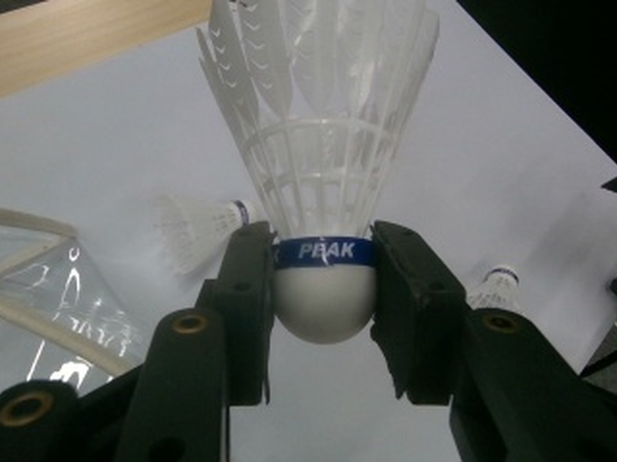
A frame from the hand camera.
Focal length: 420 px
Which object has the greater depth, the shuttlecock seen at (324, 183) or pixel (66, 24)?
pixel (66, 24)
What margin of depth does pixel (521, 195) have over pixel (232, 291)? [centimetres] No need to be exact.
~39 cm
Guess how far pixel (444, 112) is from the lens. [centimetres] No need to be exact.
~48 cm
distance camera pixel (319, 372)
[centimetres] No need to be exact.
~33 cm
how far is it the shuttlecock seen at (324, 183) to pixel (295, 137)
[centimetres] No need to be exact.
~1 cm
Estimate the distance between the camera and pixel (295, 137). [centimetres] No need to be exact.
~9 cm
Could you estimate how far pixel (282, 212) is from the camera? [centimetres] No need to be exact.
~9 cm
